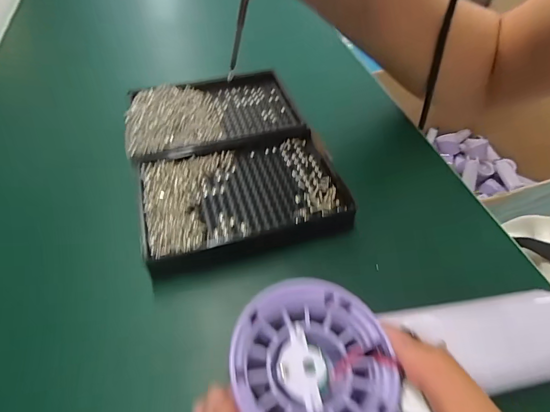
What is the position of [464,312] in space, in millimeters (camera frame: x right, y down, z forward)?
(97, 55, 177)

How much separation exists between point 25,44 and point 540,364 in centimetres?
79.1

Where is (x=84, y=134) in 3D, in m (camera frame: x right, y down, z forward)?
(-0.393, -0.147, 0.711)

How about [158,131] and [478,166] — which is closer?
[158,131]

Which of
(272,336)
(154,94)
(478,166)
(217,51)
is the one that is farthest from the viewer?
(478,166)

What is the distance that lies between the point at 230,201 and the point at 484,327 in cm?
16.2

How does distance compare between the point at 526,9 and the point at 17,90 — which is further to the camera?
the point at 17,90

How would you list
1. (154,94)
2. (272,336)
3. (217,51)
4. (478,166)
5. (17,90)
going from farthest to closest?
(478,166), (217,51), (17,90), (154,94), (272,336)

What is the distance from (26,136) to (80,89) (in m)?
0.14

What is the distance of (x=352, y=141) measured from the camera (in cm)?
34.8

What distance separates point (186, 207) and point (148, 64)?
724 millimetres

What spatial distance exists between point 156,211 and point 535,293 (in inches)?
8.93

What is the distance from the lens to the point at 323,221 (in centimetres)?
22.5

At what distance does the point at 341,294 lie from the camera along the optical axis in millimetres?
149

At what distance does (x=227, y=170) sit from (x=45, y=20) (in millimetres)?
621

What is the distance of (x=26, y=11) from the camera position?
23.66 inches

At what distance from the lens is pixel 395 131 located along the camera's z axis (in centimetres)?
32.0

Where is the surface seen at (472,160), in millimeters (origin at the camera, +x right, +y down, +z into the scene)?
(591, -136, 1032)

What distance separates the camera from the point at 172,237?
21.5 cm

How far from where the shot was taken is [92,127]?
2.335 feet

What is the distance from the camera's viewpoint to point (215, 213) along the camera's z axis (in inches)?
9.05

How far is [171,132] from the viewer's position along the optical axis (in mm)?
266

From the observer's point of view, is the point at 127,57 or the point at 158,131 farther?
the point at 127,57
